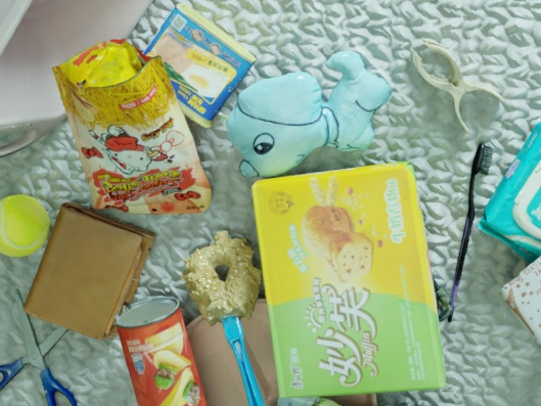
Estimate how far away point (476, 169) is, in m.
0.928
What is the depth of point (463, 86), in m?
0.892
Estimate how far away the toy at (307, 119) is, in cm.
92.9
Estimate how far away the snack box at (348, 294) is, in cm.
90.8
